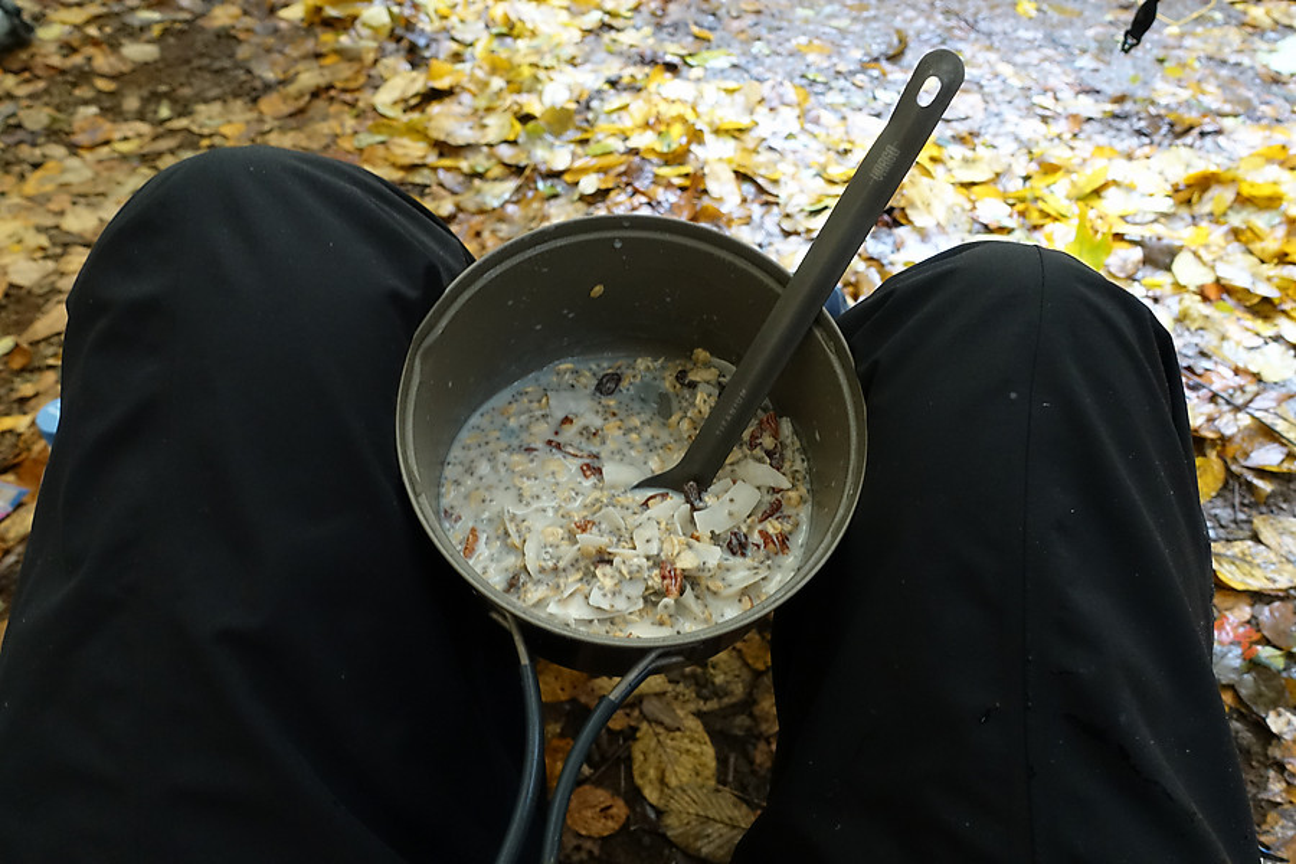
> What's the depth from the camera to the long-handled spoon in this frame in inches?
10.3 inches.
